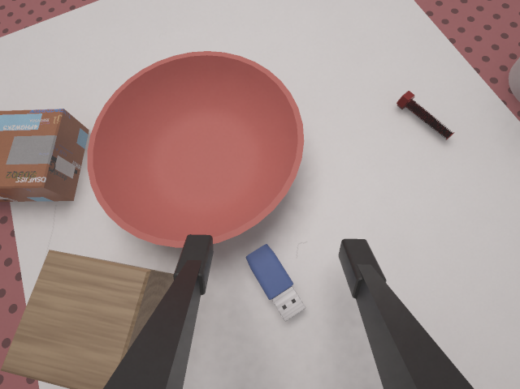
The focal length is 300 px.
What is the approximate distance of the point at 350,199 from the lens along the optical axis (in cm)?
16.4

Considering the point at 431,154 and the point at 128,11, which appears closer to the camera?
the point at 431,154

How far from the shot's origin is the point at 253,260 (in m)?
0.15

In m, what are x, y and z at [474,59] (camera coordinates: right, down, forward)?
(0.136, -0.085, 0.188)

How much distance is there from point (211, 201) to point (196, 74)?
0.246ft

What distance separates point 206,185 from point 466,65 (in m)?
0.18

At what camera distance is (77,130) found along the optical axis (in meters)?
0.18

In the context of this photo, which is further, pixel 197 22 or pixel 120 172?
pixel 197 22

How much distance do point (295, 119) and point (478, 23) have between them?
0.15m

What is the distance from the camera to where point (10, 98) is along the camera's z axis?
203mm

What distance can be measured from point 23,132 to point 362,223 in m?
0.19

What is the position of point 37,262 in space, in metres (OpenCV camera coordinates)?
(-0.124, 0.038, 0.165)

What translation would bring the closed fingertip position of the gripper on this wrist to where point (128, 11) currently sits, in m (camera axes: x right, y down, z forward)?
(-0.106, -0.159, 0.098)

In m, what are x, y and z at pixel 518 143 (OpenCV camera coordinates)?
(0.146, -0.029, 0.168)

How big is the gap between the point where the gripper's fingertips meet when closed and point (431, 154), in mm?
111

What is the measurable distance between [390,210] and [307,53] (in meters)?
0.12

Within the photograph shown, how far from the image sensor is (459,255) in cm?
15.1

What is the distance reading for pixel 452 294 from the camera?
145mm

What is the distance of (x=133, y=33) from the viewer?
214 millimetres

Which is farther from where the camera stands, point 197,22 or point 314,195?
point 197,22

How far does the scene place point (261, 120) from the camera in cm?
17.1

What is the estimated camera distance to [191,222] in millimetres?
154

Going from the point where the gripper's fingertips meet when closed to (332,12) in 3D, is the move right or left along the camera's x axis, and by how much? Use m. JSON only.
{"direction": "right", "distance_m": 0.044}

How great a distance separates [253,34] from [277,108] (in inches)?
3.15
